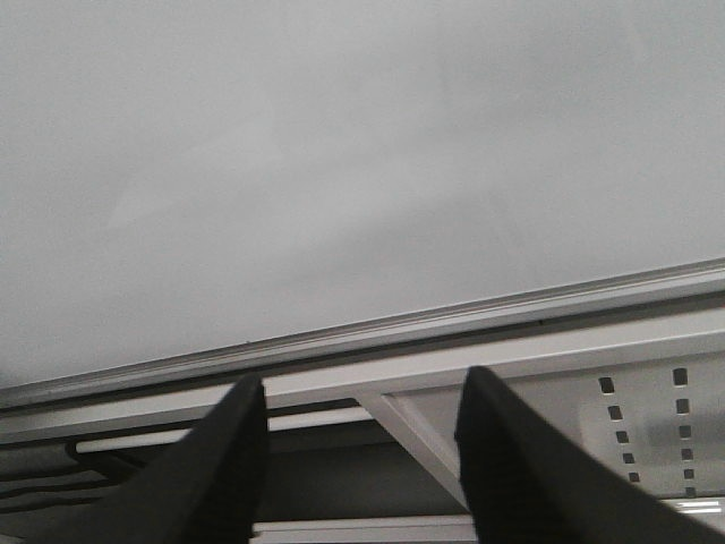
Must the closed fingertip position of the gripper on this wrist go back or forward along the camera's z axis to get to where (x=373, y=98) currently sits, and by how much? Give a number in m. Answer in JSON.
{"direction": "forward", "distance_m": 0.089}

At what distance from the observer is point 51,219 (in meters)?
0.268

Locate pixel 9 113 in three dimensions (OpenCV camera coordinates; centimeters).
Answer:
(-14.2, -5.8, 22.3)

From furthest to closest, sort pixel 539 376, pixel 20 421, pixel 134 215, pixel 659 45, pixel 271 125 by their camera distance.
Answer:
pixel 20 421 → pixel 539 376 → pixel 134 215 → pixel 271 125 → pixel 659 45

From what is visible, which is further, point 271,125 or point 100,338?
point 100,338

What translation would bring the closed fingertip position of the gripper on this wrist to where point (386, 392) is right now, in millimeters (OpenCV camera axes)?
(12, 57, 253)

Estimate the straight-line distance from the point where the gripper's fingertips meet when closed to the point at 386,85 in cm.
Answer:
12.8

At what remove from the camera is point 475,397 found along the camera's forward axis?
103 mm

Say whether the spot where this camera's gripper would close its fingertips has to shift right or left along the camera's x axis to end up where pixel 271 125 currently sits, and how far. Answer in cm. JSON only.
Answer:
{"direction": "left", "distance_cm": 3.8}

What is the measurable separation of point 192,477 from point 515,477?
46 millimetres

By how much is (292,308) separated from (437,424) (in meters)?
0.170

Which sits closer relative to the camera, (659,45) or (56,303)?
(659,45)

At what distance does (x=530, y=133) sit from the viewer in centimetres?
21.3

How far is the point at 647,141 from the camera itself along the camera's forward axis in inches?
8.36

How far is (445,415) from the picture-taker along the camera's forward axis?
40.6 centimetres

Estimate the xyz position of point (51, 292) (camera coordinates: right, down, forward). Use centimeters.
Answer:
(-17.7, 1.8, 31.5)

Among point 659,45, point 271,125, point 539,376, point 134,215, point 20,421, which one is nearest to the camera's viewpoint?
point 659,45

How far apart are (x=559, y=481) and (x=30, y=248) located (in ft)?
0.959

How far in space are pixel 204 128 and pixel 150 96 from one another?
0.073ft

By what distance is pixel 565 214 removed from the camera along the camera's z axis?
244 mm

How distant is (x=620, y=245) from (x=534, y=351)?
3.45 inches

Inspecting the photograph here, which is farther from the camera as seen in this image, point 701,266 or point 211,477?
point 701,266

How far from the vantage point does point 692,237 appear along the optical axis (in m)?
0.249

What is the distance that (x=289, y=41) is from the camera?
192 mm

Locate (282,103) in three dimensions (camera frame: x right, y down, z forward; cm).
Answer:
(-3.2, -5.9, 21.1)

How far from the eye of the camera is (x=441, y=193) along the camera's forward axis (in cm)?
24.0

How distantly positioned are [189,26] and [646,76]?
0.157 m
